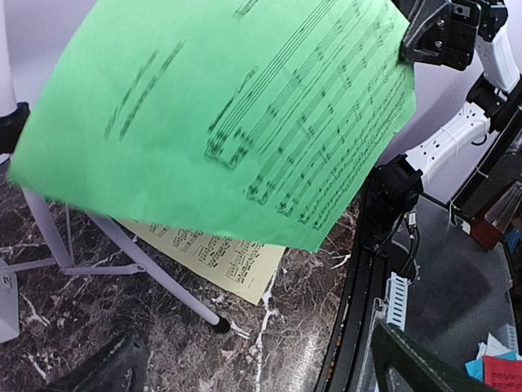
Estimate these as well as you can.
does the gripper need to shift left to line up with the yellow sheet at (221, 254)
Return a boolean.

true

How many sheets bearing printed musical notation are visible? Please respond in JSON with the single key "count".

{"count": 2}

Measured only along the gripper's pointing direction, how far away from the fingertips is the yellow sheet at (221, 254) (centimetres)? Use a full sentence.

Looking down the gripper's axis, the fingertips are behind the yellow sheet at (221, 254) by 28.9cm.

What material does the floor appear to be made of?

Marble or similar polished stone

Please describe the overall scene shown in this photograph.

A green sheet printed with musical notation is held up close to the camera, while a pale yellow sheet of music lies on the dark, veined floor beneath it. A white and black robotic arm is visible on the right, and the pale legs of a stand or piece of furniture are on the left. A white power strip and some cables are also visible near the right side.

